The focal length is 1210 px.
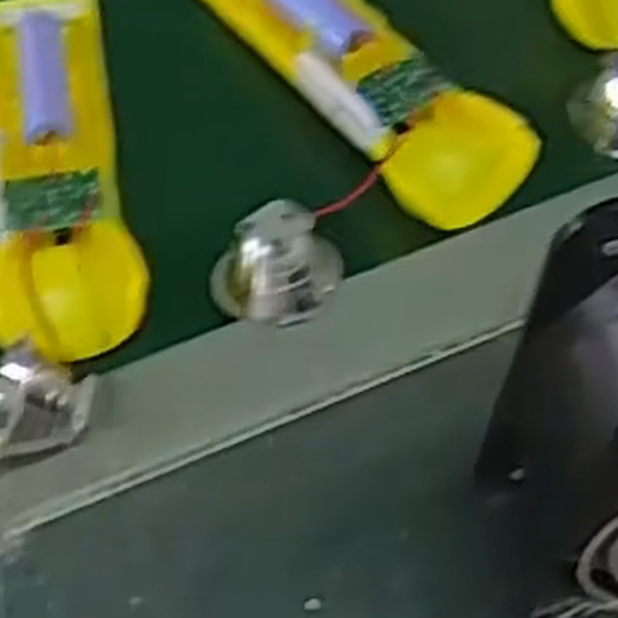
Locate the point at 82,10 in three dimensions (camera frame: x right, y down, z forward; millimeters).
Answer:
(-84, -110, 457)

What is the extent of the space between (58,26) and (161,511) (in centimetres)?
18.6

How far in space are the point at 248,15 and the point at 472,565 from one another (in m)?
0.219

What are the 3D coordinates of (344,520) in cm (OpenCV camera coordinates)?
(1.1, 6.4, 36.5)

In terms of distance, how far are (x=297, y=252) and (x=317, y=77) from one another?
7.0cm

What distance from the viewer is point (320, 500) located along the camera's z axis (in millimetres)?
368

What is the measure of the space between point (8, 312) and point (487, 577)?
0.170 meters

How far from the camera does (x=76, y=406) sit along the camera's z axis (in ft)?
1.216

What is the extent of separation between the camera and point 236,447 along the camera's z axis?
1.261ft

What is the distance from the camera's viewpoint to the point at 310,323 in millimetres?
409

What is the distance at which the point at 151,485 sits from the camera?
37.7cm

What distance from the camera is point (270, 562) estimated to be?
36.1cm

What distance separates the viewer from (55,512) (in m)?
0.371

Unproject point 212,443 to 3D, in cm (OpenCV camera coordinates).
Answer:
(-3.1, 4.4, 38.8)

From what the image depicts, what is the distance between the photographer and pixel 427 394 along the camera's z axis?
0.382 meters

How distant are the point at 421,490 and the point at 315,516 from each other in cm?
3.3

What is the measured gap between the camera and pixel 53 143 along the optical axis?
41.6 cm
